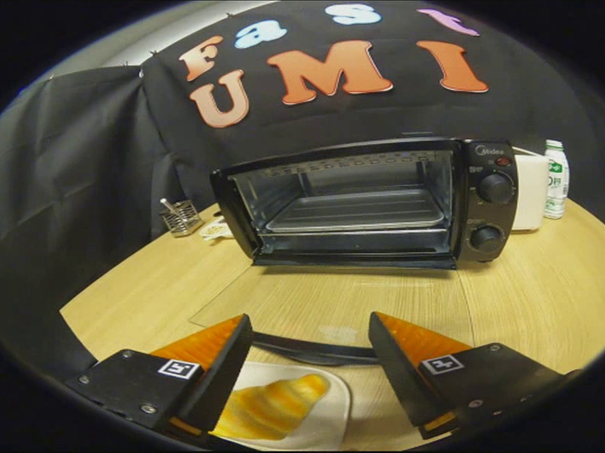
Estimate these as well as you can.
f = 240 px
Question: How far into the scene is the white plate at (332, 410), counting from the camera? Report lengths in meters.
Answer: That's 0.135 meters.

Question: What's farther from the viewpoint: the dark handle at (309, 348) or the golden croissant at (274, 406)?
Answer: Looks like the dark handle.

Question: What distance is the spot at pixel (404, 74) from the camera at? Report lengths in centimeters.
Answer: I'd say 52.8 centimeters.

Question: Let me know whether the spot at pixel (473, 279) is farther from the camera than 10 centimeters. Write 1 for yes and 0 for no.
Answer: 1

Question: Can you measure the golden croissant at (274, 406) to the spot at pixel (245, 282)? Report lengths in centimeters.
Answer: They're about 24.0 centimeters apart.

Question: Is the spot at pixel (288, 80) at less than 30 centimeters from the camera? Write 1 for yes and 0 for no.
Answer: 0

